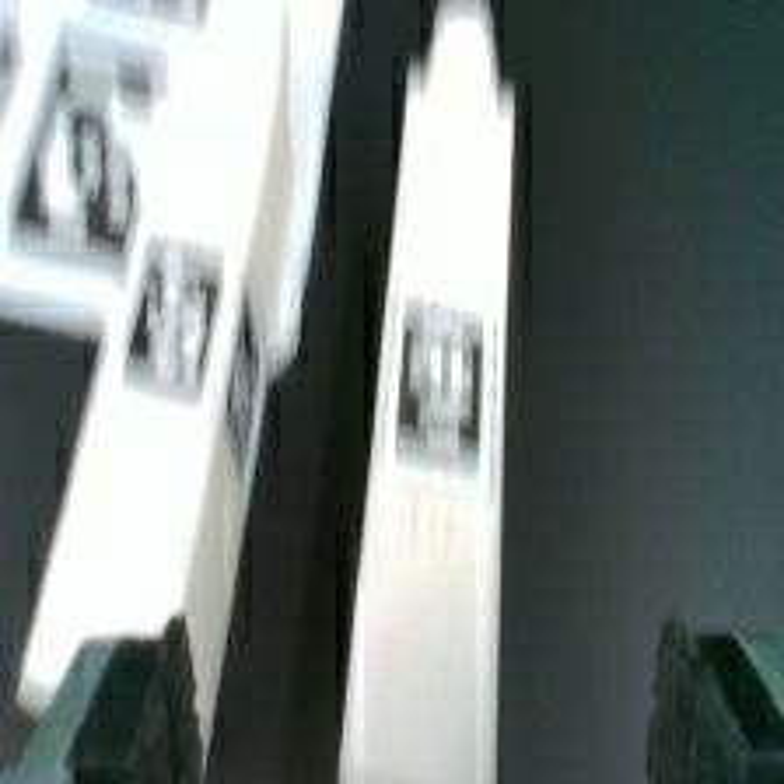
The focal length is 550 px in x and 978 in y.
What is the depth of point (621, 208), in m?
0.203
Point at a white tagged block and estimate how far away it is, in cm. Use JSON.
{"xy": [421, 673], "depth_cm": 11.3}
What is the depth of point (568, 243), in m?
0.196
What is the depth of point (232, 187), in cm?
16.3
